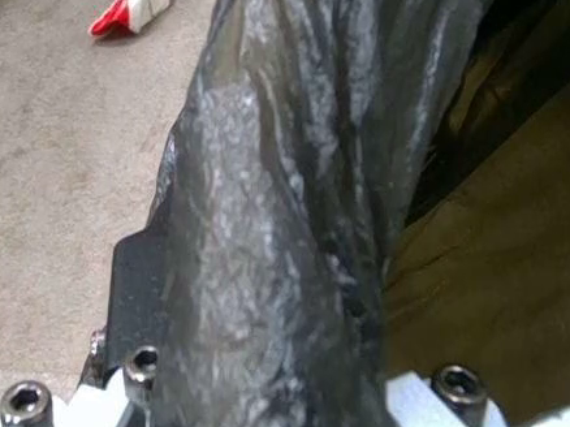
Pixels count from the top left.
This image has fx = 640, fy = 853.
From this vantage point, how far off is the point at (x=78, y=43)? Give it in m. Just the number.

0.937

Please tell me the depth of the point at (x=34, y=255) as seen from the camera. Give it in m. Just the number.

0.646

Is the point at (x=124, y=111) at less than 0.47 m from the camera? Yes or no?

No

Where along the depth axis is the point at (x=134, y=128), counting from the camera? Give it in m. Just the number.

0.778

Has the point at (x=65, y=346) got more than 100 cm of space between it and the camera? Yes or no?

No

